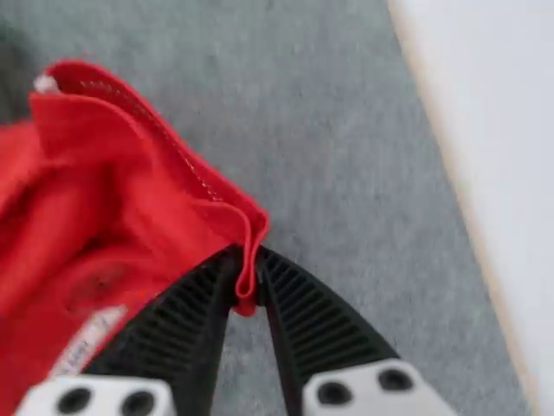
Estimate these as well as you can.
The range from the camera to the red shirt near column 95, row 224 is 0.182 m.
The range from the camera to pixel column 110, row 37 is 0.212 m.
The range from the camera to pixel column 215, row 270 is 0.122 m.
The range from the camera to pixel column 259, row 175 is 0.236 m.
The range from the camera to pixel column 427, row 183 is 0.291 m.
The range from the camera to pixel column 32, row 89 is 0.193 m.
